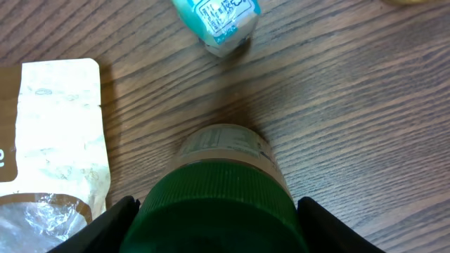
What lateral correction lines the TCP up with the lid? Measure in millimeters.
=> left 1 mm
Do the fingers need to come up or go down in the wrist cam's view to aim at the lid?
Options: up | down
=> up
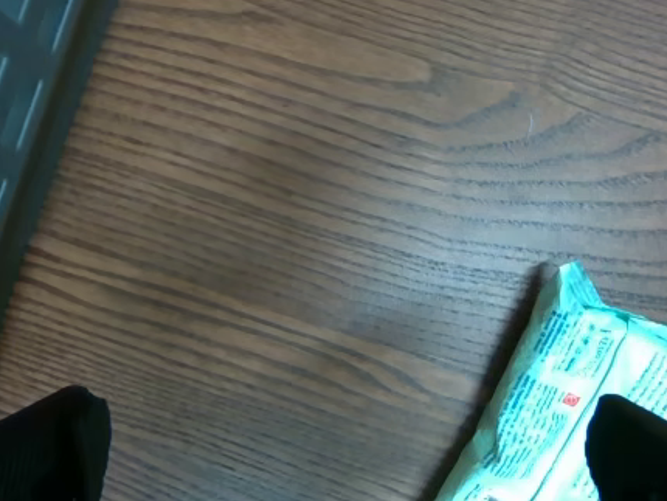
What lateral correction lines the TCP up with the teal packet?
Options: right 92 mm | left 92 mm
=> right 92 mm
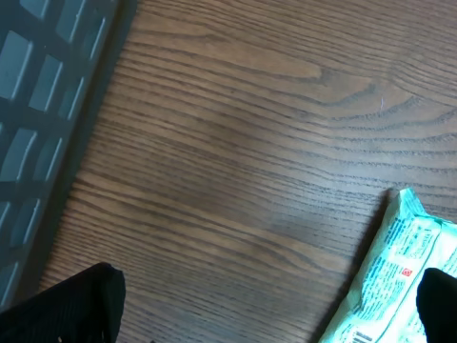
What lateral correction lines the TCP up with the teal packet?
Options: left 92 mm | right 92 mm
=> right 92 mm
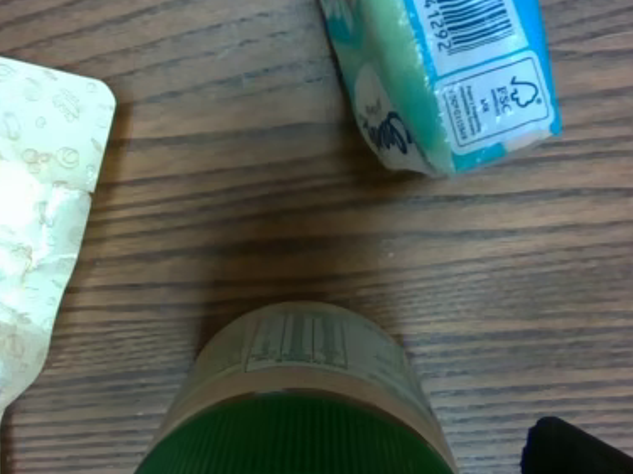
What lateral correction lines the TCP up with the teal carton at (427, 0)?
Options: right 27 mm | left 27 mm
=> right 27 mm
